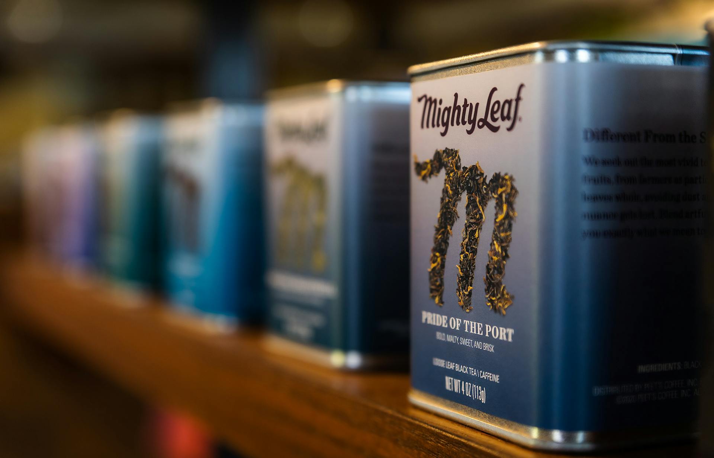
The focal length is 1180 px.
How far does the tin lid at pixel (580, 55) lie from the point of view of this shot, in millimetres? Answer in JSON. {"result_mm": 339}
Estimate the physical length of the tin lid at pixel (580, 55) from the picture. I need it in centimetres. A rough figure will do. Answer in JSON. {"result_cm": 9}
